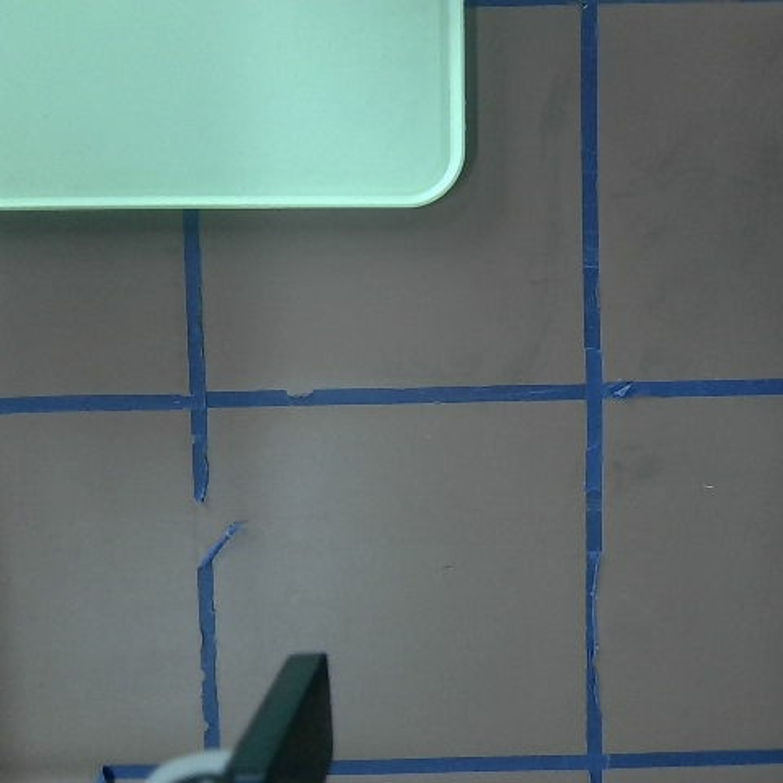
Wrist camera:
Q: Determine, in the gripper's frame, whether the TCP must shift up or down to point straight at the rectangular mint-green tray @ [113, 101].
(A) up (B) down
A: (A) up
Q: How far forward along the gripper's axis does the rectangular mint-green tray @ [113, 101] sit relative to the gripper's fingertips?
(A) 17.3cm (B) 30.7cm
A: (B) 30.7cm
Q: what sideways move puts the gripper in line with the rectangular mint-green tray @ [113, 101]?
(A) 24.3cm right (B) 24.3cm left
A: (B) 24.3cm left
